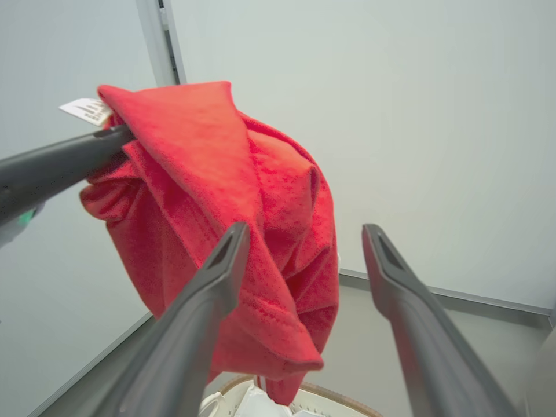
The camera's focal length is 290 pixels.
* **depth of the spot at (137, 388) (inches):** 2.2
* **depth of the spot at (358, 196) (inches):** 27.2
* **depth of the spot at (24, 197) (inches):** 4.6
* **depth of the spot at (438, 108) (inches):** 21.1
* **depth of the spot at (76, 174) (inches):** 5.1
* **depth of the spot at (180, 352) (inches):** 2.5
